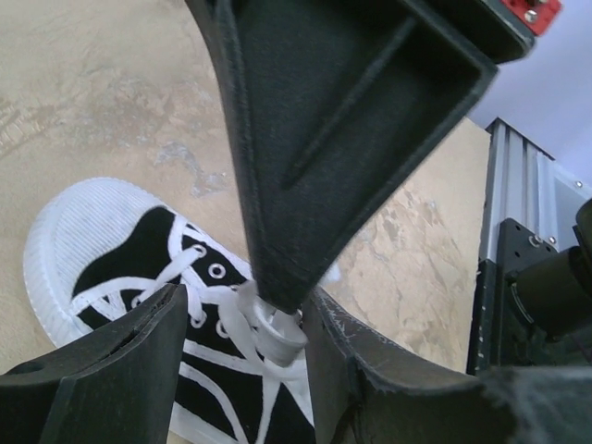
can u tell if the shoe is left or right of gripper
The answer is left.
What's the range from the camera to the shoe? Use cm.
Somewhere near 20.3 cm.
